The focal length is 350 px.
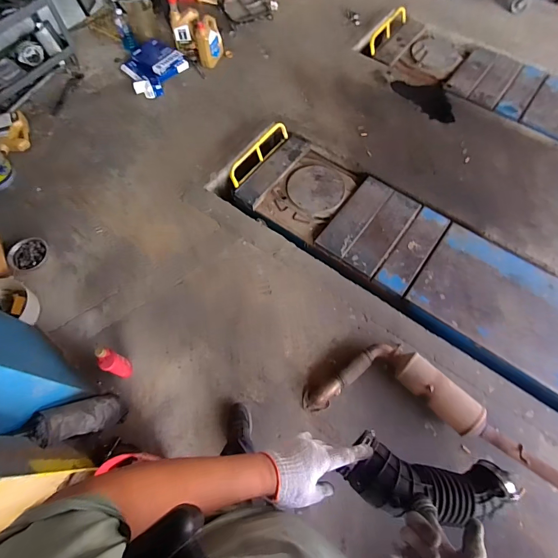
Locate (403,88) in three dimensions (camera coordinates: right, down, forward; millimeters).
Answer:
(879, -1351, 2478)

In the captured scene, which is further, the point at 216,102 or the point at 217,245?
the point at 216,102

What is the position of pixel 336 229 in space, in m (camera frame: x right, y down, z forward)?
(0.313, -0.271, 1.921)

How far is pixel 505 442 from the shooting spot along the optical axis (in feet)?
4.729

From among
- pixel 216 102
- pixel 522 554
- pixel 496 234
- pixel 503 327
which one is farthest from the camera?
pixel 216 102

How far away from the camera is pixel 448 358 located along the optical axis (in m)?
1.669

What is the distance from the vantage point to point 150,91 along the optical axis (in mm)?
2397

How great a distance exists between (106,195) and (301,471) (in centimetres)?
199.4

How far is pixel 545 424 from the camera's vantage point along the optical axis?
1675 millimetres

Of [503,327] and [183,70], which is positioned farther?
[183,70]

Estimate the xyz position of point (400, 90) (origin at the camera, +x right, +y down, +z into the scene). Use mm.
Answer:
(859, -1326, 2466)

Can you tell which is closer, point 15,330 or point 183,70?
point 15,330

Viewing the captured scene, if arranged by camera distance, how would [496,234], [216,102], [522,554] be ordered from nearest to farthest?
[522,554] < [496,234] < [216,102]

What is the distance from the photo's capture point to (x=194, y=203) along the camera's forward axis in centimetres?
201.4

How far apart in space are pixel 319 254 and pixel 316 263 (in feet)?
0.386

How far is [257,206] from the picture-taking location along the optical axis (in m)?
2.042

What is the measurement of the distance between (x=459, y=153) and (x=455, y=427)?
1.602 m

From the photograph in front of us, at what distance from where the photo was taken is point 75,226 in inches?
78.24

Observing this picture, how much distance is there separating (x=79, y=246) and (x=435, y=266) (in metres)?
1.922

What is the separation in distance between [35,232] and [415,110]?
247.0 cm

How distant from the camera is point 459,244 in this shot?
193.7 cm

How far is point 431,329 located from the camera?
176.6 cm

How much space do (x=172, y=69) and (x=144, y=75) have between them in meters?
0.198
